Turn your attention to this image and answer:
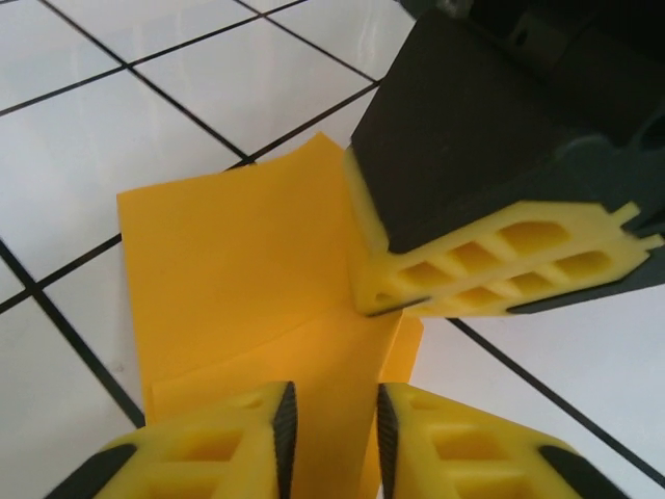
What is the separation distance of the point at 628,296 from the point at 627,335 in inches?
0.77

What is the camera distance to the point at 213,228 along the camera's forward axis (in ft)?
0.542

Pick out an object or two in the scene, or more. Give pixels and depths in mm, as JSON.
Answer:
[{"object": "thin orange-yellow folded paper sheet", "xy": [234, 271], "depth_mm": 154}]

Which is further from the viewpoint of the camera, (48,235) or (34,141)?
(34,141)

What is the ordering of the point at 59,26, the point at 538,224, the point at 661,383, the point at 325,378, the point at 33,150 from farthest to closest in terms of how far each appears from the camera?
1. the point at 59,26
2. the point at 33,150
3. the point at 661,383
4. the point at 325,378
5. the point at 538,224

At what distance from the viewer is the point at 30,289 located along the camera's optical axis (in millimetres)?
144

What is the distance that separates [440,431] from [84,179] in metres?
0.174

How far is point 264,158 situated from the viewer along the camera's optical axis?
19.5 centimetres

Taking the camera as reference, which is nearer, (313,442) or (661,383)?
(313,442)

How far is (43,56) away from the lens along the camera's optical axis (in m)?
0.221

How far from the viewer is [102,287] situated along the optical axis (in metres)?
0.147

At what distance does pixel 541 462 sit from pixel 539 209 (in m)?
0.038

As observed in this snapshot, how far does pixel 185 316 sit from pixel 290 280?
3.9cm

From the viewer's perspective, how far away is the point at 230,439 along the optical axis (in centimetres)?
7.1

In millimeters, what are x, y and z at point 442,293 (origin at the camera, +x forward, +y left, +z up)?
(93, -25, -9)

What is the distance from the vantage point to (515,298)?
94 mm

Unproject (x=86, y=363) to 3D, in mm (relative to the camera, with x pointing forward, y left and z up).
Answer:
(131, 79, -36)

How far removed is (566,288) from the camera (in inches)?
3.40
